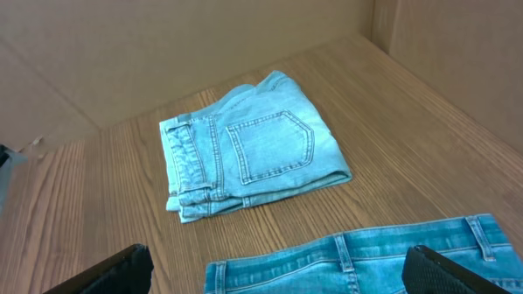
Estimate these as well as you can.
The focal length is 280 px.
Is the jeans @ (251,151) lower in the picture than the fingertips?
no
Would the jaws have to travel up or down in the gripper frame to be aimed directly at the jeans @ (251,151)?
down
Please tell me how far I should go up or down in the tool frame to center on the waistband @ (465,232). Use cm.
15.4 down
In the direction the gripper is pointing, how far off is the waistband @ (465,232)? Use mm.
202
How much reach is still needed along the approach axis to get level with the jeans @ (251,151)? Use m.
0.355
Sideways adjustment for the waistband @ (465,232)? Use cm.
22.7 to the right
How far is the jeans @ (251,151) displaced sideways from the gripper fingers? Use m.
0.045 to the left
